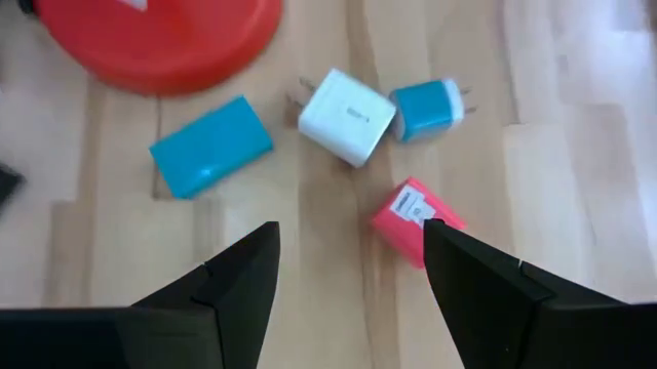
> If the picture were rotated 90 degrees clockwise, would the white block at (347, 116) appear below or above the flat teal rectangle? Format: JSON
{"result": "below"}
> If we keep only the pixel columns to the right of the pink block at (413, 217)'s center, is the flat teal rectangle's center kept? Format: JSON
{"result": "no"}
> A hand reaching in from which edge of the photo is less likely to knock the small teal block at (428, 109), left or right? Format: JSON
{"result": "left"}
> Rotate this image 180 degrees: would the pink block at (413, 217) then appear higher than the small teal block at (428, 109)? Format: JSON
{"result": "yes"}
